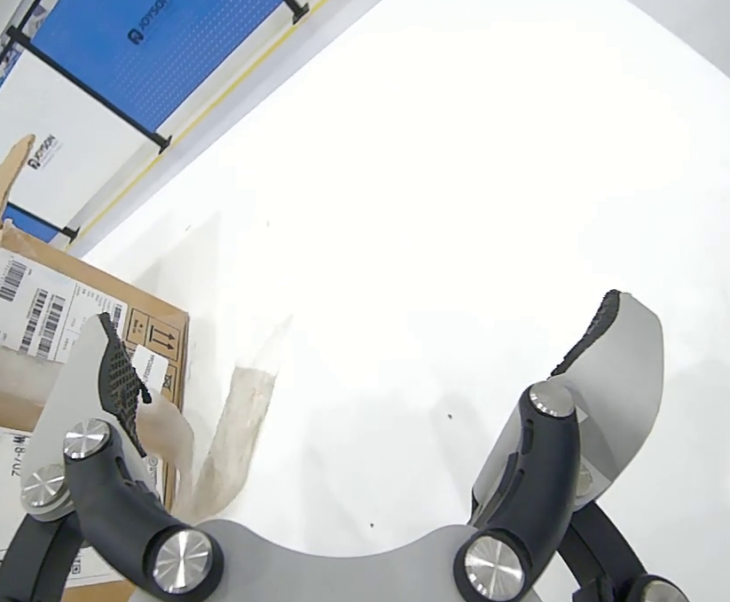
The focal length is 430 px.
1. What is the range offset of the surface at [134, 86] behind the surface at [238, 289]?
1) 26 feet
2) 8 feet
3) 14 feet
2
2. How far is the surface at [19, 209] from me, looking through this camera?
1) 17 feet
2) 7 feet
3) 11 feet
3
3. Which is nearer to the camera, would you say: the surface at [223, 276] or the surface at [151, 72]?
1) the surface at [223, 276]
2) the surface at [151, 72]
1
4. Along the viewing direction, how far away is the surface at [149, 103]?
1) 14 feet
2) 9 feet
3) 6 feet
2
5. Range to the surface at [157, 117]?
1) 10 feet
2) 35 feet
3) 5 feet
4) 18 feet
1
6. I'm wondering how far the surface at [151, 72] is from the surface at [238, 289].
1) 18 feet
2) 10 feet
2
